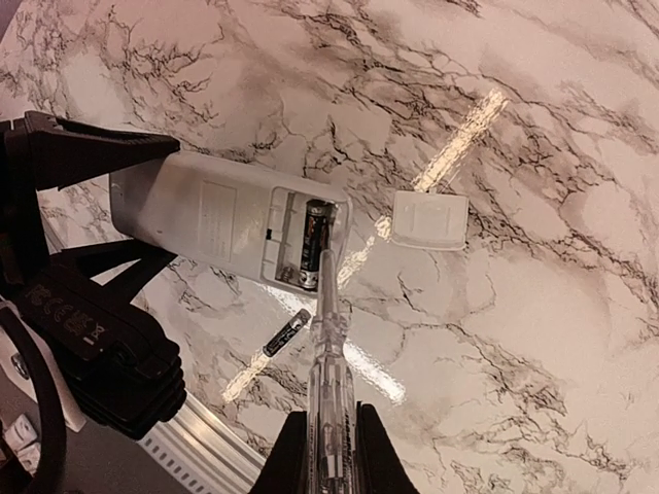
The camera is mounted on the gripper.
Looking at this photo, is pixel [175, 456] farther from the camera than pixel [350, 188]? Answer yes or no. yes
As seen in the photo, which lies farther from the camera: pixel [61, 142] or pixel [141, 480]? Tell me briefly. For pixel [61, 142] versus pixel [141, 480], the deeper object is pixel [141, 480].
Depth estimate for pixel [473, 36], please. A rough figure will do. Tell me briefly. The depth of pixel [473, 36] is 0.20m.
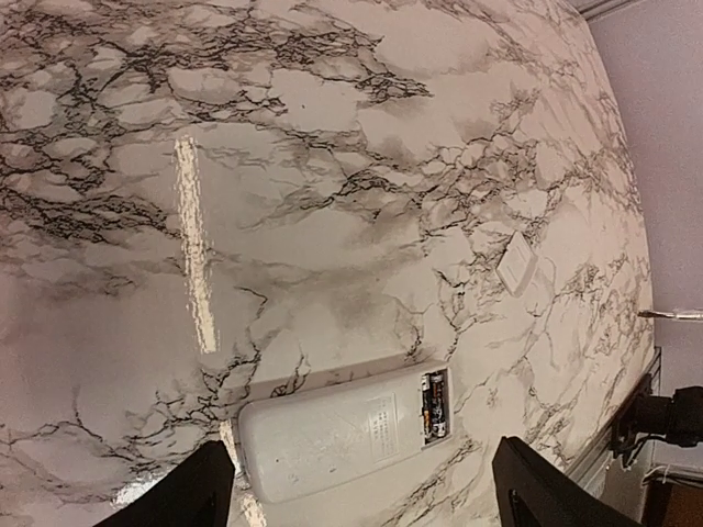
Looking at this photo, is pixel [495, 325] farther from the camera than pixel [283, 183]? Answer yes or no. yes
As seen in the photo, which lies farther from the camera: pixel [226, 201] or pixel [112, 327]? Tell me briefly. For pixel [226, 201] versus pixel [112, 327], the deeper object is pixel [226, 201].
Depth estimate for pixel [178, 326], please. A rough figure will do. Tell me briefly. The depth of pixel [178, 326] is 0.16m.
